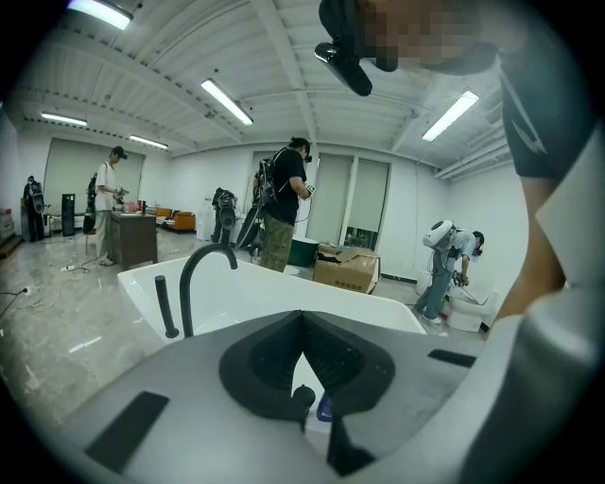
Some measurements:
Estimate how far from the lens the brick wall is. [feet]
brick wall not visible
